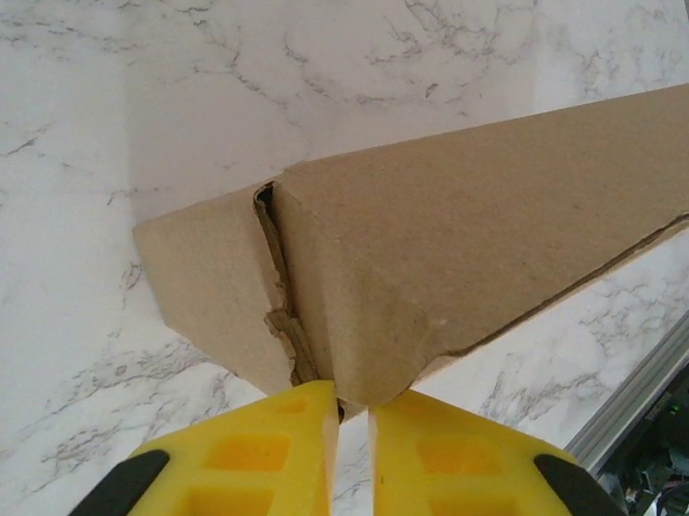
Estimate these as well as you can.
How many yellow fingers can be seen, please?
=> Two yellow fingers
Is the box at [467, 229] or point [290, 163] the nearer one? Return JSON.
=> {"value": "box at [467, 229]"}
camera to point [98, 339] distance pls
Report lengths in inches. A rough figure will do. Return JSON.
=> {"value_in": 8}
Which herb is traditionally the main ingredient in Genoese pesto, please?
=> Basil
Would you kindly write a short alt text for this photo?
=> A robot's-eye view of a piece of folded brown cardboard on a marble-patterned surface.
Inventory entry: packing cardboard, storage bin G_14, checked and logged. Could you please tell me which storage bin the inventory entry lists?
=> The entry lists storage bin G_14.
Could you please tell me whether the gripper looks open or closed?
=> Nearly closed, with a narrow gap
